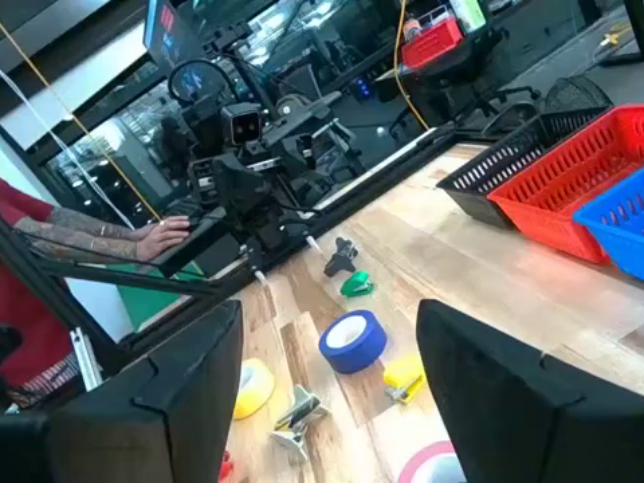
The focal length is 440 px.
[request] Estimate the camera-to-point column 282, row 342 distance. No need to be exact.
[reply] About 53cm.
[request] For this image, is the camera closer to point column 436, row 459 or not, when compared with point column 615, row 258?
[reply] yep
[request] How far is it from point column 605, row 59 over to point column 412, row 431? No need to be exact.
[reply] roughly 411cm
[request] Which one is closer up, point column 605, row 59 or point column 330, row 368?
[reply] point column 330, row 368
